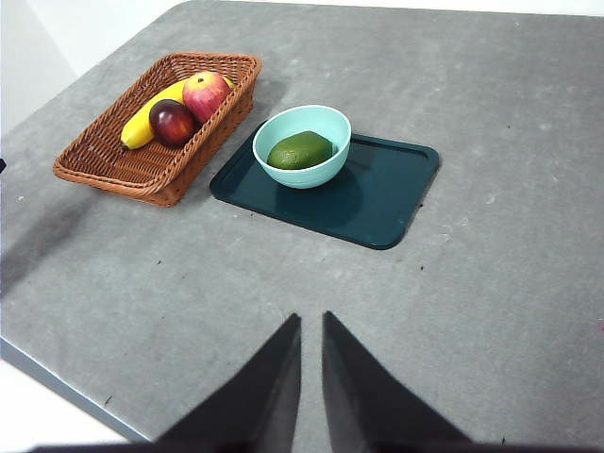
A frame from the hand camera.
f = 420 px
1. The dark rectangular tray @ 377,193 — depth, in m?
0.503 metres.
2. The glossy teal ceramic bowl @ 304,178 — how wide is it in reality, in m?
0.117 metres.
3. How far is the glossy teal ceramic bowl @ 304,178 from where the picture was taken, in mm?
490 millimetres.
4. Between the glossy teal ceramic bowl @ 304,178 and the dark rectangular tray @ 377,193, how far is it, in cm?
8.9 centimetres.
